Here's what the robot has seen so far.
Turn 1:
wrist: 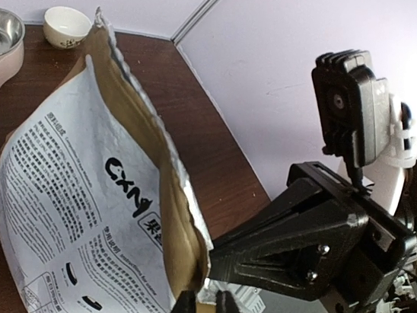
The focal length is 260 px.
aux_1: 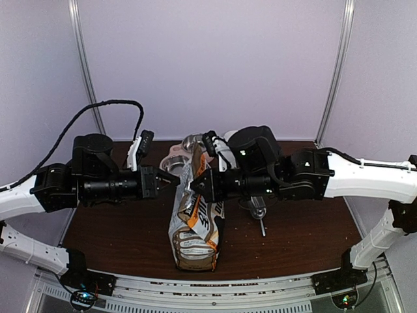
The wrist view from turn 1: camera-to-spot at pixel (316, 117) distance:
694 mm
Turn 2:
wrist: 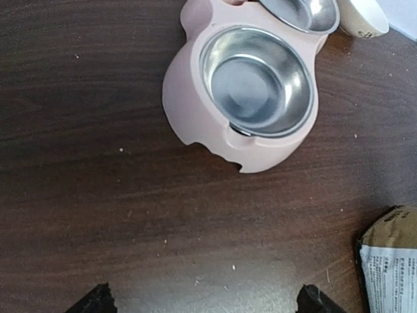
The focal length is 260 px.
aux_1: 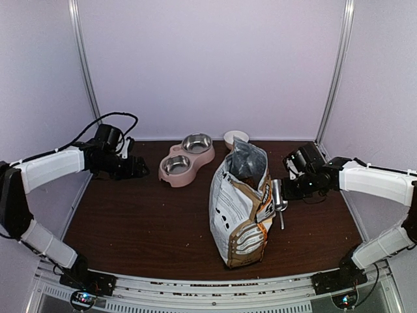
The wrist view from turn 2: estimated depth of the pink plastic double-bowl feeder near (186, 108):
212 mm
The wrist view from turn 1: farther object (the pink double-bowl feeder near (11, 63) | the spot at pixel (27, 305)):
The pink double-bowl feeder near (11, 63)
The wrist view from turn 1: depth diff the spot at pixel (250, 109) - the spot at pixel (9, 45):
454 mm
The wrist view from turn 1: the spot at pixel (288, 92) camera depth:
729 mm
